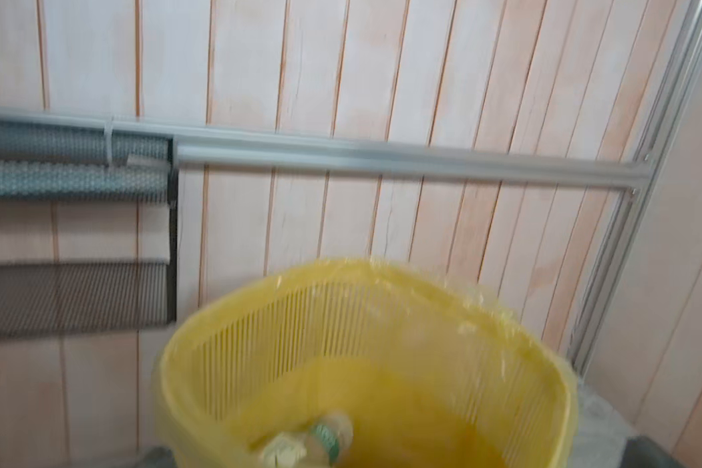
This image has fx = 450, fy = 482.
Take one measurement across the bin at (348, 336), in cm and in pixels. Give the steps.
Actual size ≈ 25.2 cm
Edge pixels: (158, 427), (575, 427)
Apparent size = 575 − 158 = 417 px
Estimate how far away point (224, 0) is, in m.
0.458
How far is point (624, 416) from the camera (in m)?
0.845
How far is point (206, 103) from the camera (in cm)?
48.2
